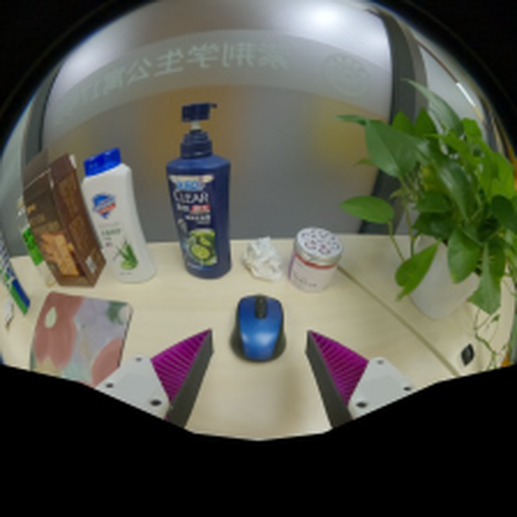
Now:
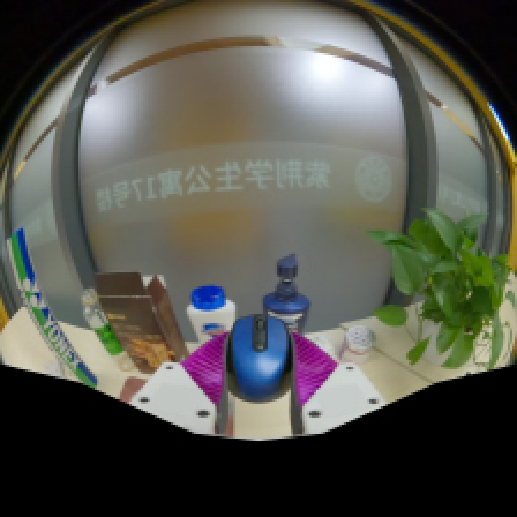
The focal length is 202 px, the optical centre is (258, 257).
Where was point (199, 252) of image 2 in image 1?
[130, 141]
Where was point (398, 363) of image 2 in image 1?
[377, 300]
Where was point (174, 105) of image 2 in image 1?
out of view
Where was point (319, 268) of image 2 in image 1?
[273, 161]
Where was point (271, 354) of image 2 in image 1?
moved
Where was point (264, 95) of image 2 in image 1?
out of view
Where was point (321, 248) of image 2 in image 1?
[276, 134]
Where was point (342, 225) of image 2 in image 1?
[304, 111]
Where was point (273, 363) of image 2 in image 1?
moved
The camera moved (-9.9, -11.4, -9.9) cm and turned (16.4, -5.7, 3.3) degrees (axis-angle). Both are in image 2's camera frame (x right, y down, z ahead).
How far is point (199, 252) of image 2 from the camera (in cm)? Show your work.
In image 1: (130, 141)
Lens distortion: too large to triangulate
Estimated depth ≈ 47.3 cm
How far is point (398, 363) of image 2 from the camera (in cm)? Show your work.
In image 1: (377, 300)
Lens distortion: too large to triangulate
Estimated depth ≈ 33.4 cm
